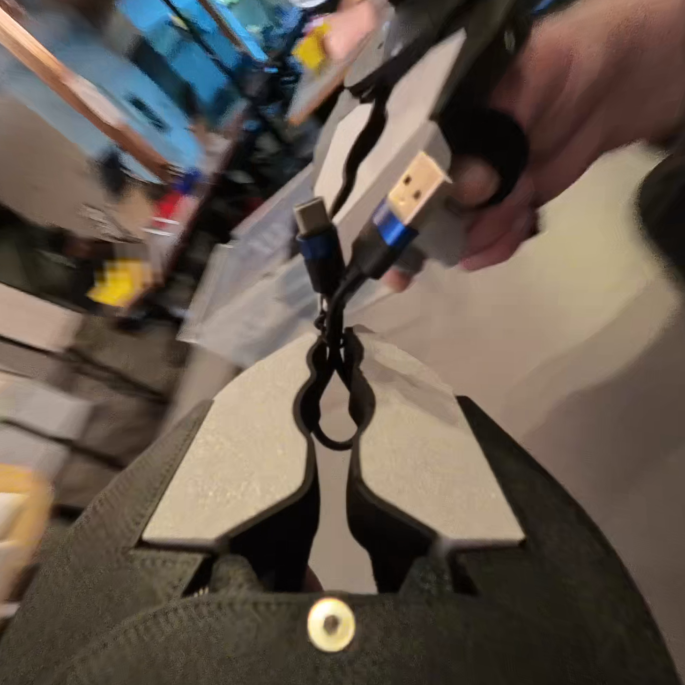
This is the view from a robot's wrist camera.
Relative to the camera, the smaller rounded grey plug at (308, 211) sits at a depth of 11.0cm.
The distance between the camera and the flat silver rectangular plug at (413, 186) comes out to 9.9cm.
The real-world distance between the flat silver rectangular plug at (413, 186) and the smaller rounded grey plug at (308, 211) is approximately 3.0cm.
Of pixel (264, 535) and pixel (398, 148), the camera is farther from pixel (398, 148).
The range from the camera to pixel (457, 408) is 9.0cm.
